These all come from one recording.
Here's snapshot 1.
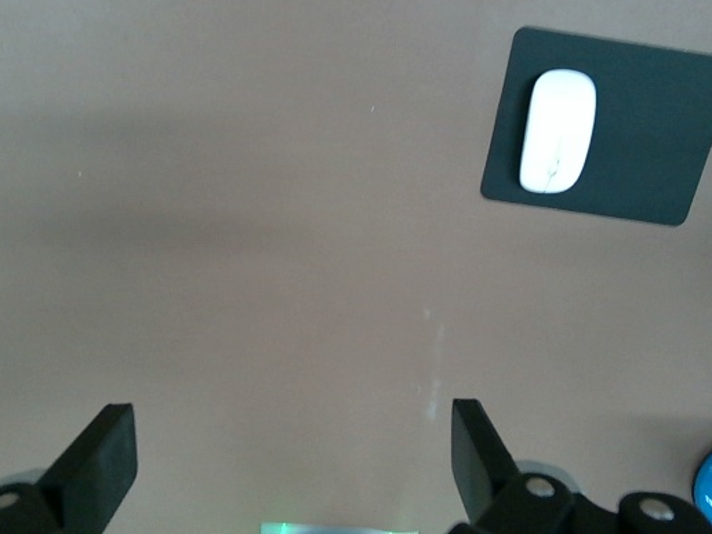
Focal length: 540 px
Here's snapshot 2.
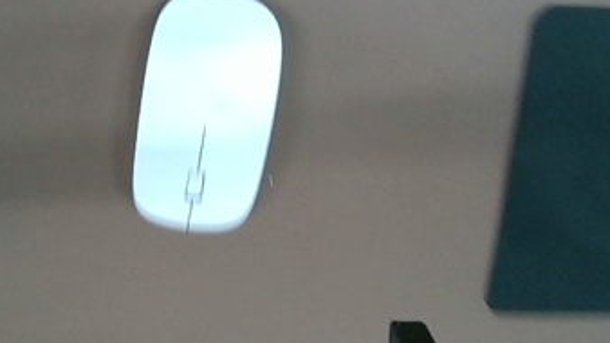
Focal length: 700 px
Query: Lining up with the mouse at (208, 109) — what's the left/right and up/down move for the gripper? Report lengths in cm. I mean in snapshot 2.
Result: right: 0.1 cm; up: 3.2 cm
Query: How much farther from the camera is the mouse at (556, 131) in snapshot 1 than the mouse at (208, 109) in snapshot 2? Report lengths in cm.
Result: 16.5 cm
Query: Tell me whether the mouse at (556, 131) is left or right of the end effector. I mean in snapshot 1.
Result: right
